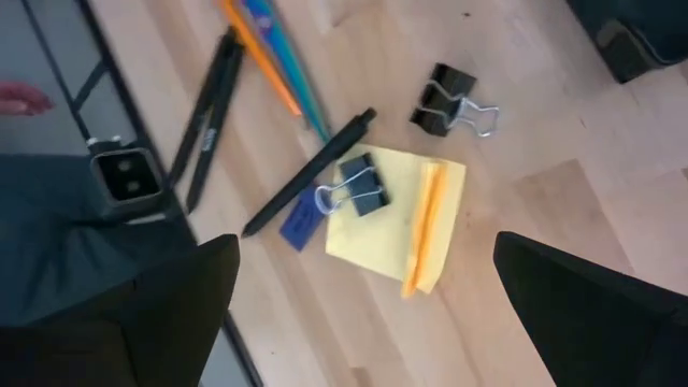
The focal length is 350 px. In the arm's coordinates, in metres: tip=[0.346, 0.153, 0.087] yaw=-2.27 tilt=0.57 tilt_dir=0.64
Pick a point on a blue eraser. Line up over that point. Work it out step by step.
Blue eraser: at (304, 219)
Going straight down, the gripper lands at: (455, 194)
Offset right in the picture ≈ -0.094 m
Offset up in the picture ≈ -0.028 m
Picture right, in the arm's axes = (cos(yaw), sin(yaw)) = (cos(-2.27), sin(-2.27)) = (-0.644, -0.765)
Picture up, in the arm's axes = (-sin(yaw), cos(yaw)) = (0.765, -0.644)
Move = offset right × picture right + offset up × picture up = -0.094 × (-0.644, -0.765) + (-0.028) × (0.765, -0.644) = (0.039, 0.090) m
New position = tip + move = (0.346, 0.153) + (0.039, 0.090) = (0.385, 0.243) m
Length of the move = √(0.039² + 0.090²) = 0.098 m
Lined up already (within 0.02 m)? 0.098 ≥ 0.02, so no
